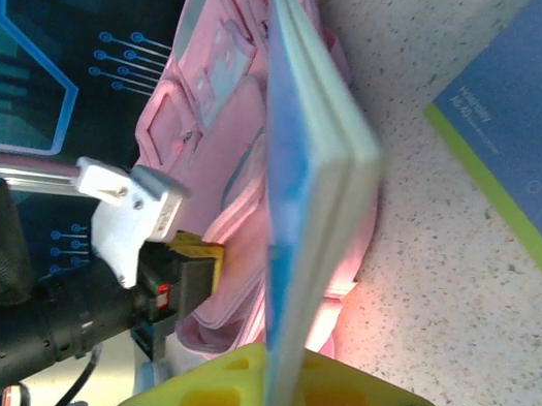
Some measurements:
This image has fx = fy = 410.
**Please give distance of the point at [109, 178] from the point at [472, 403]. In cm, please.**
25.3 centimetres

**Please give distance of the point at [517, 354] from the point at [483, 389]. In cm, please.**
2.9 centimetres

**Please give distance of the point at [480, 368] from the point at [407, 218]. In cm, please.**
9.8 centimetres

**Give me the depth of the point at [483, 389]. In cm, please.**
21.6 centimetres

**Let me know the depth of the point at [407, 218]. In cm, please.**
27.0 centimetres

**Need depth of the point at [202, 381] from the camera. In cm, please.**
7.1 centimetres

